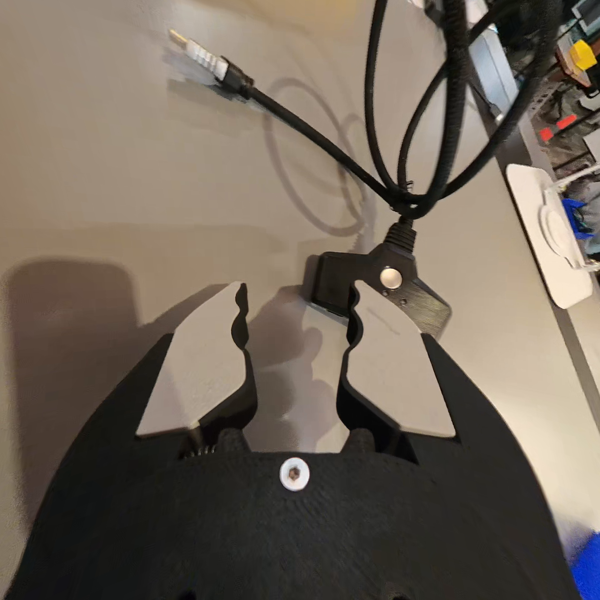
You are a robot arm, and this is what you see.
(1) Which is farther from the spot the photo was taken from, pixel <478, 195> or pixel <195, 223>? Answer in JSON.
Solution: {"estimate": "pixel <478, 195>"}
(2) What's the depth of pixel <495, 525> in this frame? Report lengths in cm. No need to be exact. Answer in JSON.
Solution: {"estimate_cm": 5}
(3) Let me know the depth of pixel <86, 260>. Report lengths in cm. No need to be exact. Answer in JSON.
Solution: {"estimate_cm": 13}
(4) Where along the depth axis is pixel <144, 69>, counting from the camera? Report lengths in cm. No need to be exact. Answer in JSON.
Solution: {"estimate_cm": 17}
